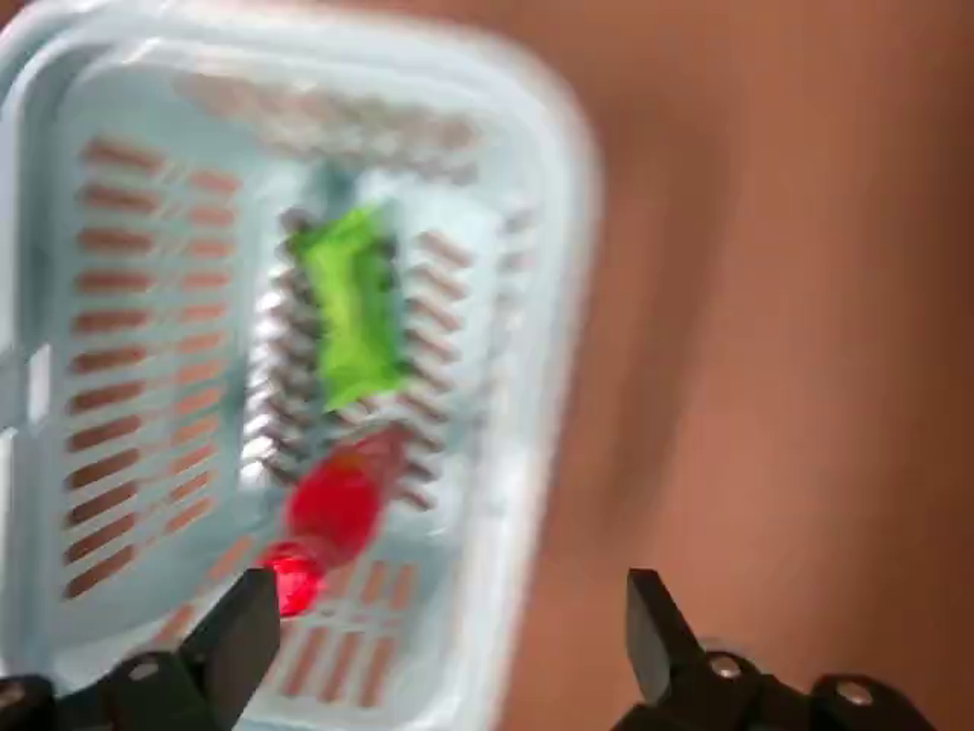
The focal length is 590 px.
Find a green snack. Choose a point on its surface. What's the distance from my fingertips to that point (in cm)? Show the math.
Where the fingertips would meet: at (456, 574), depth ≈ 15.6 cm
Green snack: at (340, 255), depth ≈ 36.1 cm
Ahead = object depth − fingertip depth = 36.1 − 15.6 = 20.5 cm
Right of the fingertips ≈ -8.3 cm
Down from the fingertips ≈ -12.4 cm
Straight-line distance = √(ahead² + right² + down²) = √(20.5² + (-8.3)² + (-12.4)²) = 25.4 cm
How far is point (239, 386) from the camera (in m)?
0.407
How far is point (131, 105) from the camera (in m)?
0.255
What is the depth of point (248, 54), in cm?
21.7
